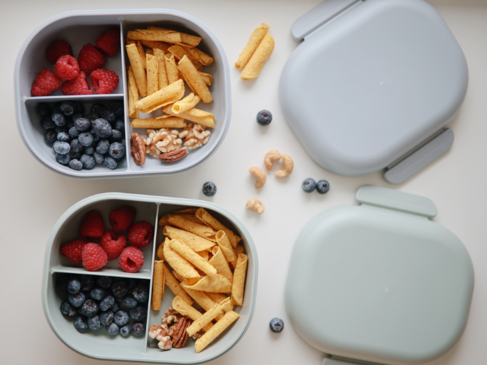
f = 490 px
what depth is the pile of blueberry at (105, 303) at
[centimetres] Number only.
44.9

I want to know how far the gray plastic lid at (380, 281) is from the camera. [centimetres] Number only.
48.9

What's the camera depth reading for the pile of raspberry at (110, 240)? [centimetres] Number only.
45.1

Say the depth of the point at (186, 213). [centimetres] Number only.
46.8

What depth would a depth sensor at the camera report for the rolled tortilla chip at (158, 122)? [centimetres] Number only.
45.9

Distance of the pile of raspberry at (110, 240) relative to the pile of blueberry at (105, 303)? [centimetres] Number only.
5.7

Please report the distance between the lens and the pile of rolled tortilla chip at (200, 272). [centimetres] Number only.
45.2

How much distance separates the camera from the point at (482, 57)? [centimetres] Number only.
51.8

